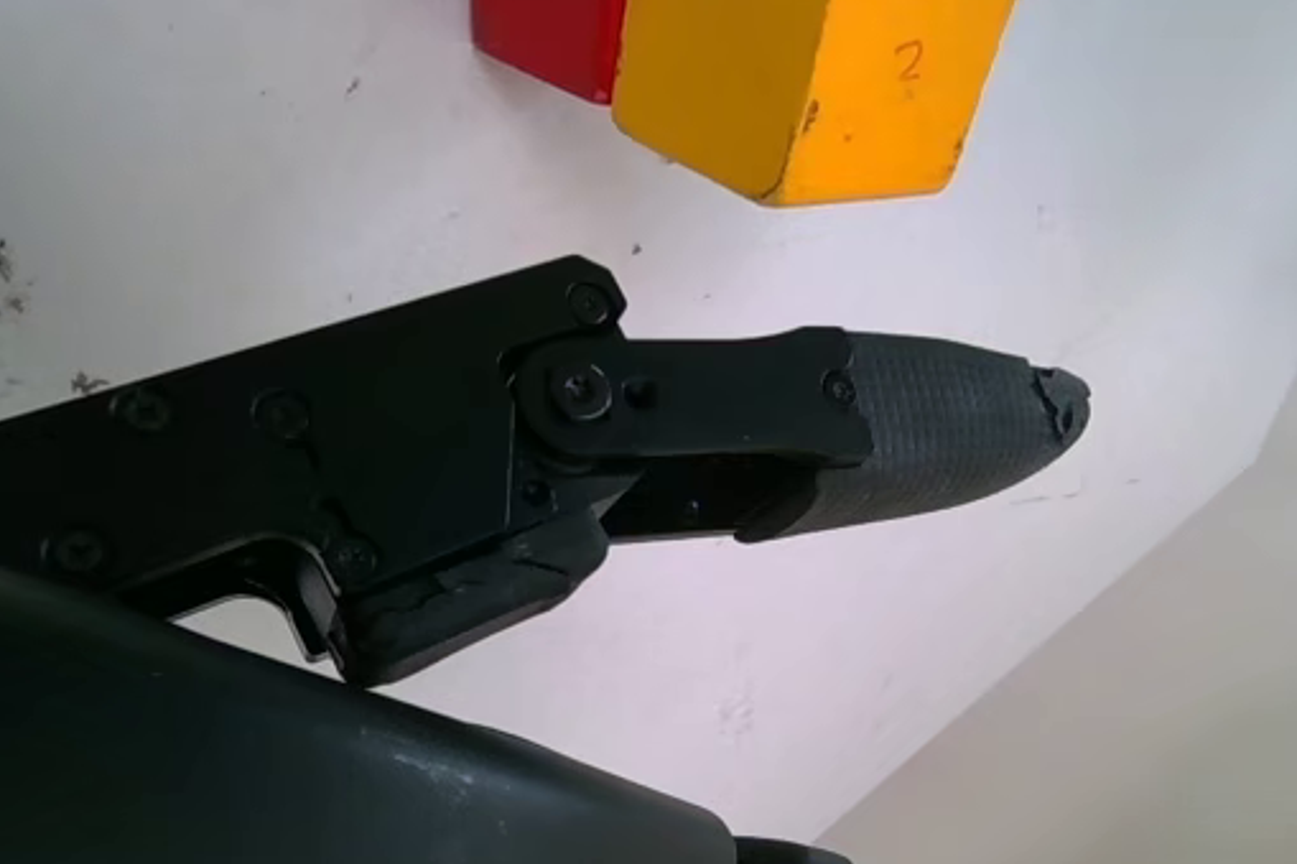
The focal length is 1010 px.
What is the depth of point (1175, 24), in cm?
41.0
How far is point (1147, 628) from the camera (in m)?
0.833
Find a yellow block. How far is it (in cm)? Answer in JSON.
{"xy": [816, 67], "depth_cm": 16.4}
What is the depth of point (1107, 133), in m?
0.420
